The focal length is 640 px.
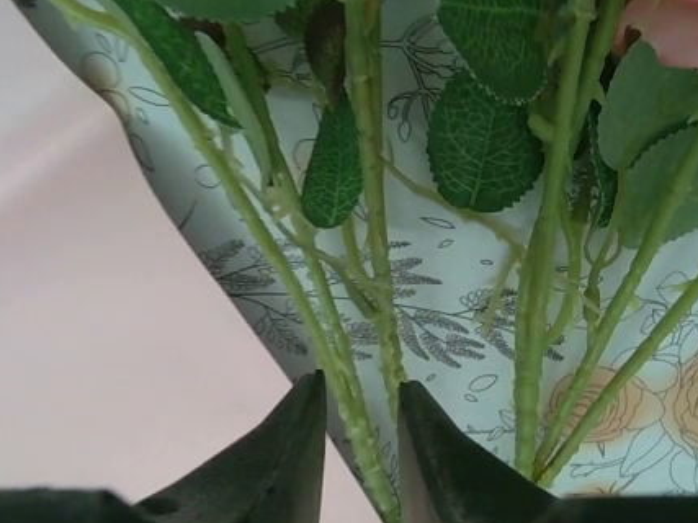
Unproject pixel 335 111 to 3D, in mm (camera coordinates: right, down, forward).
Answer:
(-3, -33, 147)

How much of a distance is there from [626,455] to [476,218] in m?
0.090

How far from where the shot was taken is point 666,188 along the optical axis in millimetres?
150

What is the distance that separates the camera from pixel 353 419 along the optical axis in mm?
178

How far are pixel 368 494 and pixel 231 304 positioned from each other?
7.6cm

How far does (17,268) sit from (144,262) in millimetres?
38

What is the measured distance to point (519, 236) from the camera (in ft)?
0.567

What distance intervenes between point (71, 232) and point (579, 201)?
0.135m

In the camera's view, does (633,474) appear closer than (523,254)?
No

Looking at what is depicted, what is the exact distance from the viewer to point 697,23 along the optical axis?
0.117 metres

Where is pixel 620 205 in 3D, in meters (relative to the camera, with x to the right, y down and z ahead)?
(0.065, -0.013, 0.152)

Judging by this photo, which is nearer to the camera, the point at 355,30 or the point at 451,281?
the point at 355,30

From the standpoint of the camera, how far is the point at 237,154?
6.61 inches

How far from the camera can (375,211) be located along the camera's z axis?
15.7 centimetres

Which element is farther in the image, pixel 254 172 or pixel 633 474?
pixel 633 474

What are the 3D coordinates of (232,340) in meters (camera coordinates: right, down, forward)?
(-0.033, 0.023, 0.185)

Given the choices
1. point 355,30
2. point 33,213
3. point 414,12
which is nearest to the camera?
point 355,30

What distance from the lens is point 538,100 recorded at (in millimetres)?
143

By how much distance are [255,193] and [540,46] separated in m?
0.078

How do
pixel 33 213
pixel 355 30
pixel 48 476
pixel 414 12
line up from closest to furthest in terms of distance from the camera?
pixel 355 30
pixel 414 12
pixel 33 213
pixel 48 476

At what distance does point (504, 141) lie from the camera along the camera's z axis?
0.151 metres

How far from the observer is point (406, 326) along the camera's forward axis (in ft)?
0.599
